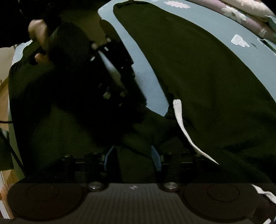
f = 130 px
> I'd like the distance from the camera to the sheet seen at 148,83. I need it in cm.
23.4 cm
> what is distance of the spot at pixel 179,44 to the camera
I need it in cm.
27.0 cm
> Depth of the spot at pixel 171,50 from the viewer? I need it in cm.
26.5 cm
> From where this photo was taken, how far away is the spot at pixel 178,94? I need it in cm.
21.0 cm
